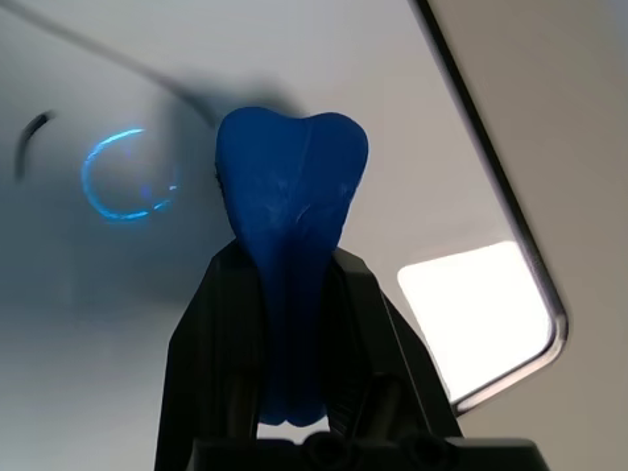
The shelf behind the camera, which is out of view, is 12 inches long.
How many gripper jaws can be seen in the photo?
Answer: Two gripper jaws can be seen.
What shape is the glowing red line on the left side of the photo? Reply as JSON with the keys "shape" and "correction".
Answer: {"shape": "partial ring", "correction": "The glowing line is light blue, not red."}
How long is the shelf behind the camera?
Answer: 12 inches
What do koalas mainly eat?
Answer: Koalas mainly eat eucalyptus leaves.
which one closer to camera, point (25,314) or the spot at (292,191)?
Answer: the spot at (292,191)
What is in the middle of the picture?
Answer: It is a blue object shaped like a bone.
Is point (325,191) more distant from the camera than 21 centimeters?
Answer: no
